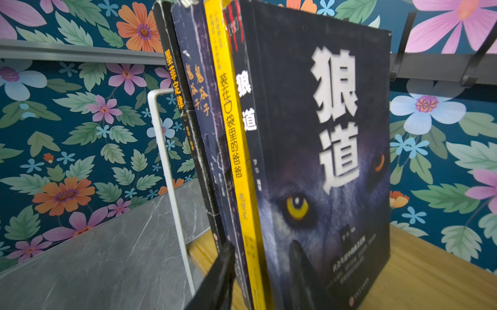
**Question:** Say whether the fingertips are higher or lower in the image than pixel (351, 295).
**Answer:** higher

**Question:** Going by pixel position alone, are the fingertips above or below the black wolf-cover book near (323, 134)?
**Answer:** below

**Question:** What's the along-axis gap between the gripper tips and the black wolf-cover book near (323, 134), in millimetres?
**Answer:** approx. 50 millimetres

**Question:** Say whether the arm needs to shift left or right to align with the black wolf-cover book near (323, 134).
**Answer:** right

